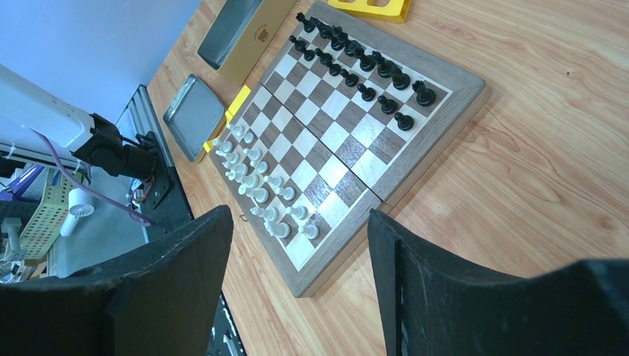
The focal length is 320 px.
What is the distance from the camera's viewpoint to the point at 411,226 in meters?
0.314

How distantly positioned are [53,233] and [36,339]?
1.088 metres

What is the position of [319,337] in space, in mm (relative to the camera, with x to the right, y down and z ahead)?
(9, 174, 343)

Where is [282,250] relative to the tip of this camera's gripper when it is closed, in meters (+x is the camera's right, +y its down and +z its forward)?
(-0.028, 0.069, 0.224)

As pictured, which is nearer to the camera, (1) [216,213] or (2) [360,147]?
(1) [216,213]

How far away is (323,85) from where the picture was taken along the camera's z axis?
1.317 feet

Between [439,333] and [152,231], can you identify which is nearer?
[439,333]

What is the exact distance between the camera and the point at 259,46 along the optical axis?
53.2 cm

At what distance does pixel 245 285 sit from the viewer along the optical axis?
16.83 inches

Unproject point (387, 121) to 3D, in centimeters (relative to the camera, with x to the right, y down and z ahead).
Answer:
(7.9, -5.7, 33.2)

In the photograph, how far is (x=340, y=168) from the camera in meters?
0.352

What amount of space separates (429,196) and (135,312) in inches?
11.31

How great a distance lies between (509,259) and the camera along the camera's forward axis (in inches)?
10.18

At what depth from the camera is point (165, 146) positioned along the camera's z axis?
0.670m

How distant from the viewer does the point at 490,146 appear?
0.289 meters

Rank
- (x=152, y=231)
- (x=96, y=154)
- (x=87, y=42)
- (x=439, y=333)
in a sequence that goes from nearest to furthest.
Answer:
(x=439, y=333)
(x=96, y=154)
(x=152, y=231)
(x=87, y=42)

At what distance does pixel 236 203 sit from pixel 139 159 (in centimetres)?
27.4

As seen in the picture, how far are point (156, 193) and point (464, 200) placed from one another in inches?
22.01

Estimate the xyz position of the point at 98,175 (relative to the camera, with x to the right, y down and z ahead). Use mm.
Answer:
(-572, -2, 847)

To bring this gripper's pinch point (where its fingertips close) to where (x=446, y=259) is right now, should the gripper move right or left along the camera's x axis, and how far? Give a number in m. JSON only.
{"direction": "right", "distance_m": 0.042}

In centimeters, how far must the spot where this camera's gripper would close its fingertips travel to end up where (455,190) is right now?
20.5

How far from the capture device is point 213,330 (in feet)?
1.453

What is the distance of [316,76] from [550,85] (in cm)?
25.0

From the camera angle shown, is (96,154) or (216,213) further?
(96,154)

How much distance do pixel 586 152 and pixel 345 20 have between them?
0.298m

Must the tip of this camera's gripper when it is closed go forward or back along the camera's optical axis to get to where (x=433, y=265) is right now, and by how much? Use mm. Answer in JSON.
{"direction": "back", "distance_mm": 71}

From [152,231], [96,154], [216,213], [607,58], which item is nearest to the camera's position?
[216,213]
